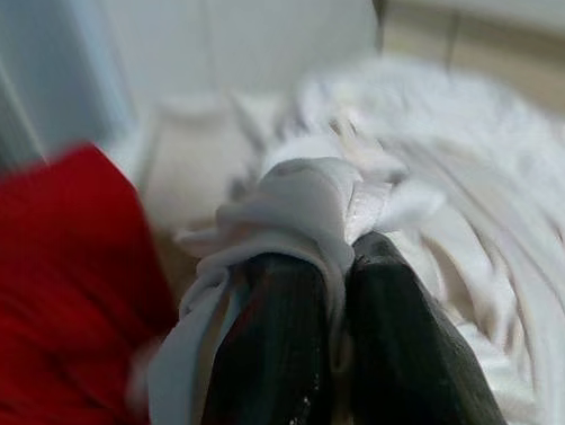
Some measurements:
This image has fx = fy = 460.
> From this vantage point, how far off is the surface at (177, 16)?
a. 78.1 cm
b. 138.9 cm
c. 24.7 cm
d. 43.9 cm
c.
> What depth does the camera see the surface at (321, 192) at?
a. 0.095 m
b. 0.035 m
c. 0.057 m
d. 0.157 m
a.
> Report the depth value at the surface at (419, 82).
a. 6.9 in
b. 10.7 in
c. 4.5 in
b.
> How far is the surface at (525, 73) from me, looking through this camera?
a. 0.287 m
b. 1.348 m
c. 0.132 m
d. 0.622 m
a.
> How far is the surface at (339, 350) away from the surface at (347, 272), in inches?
0.5 in.
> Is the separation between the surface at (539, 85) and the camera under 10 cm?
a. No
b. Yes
a.
